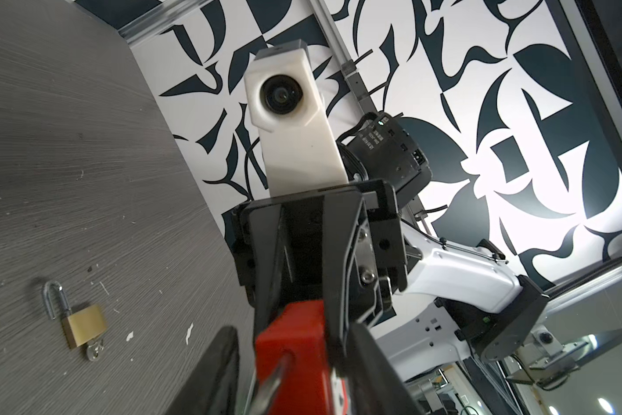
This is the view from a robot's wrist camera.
To line the gripper up with the shackle located at 269,382, it needs to move 0.5 cm to the left.
Seen from the camera, the shackle located at 269,382 lies at a depth of 8.1 cm.
